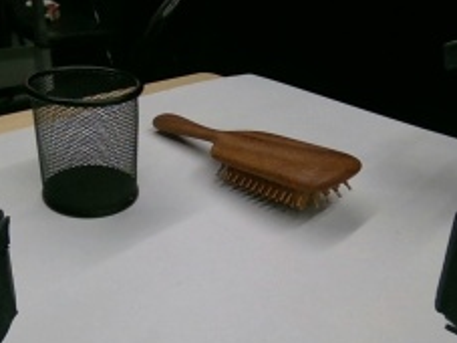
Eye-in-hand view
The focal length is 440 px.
the wooden hairbrush z distance from camera - 37.0 cm.
width of the cup in scene - 7.5 cm.
the cup-the brush handle closer to camera - The cup.
longest side of the cup - 12.9 cm.
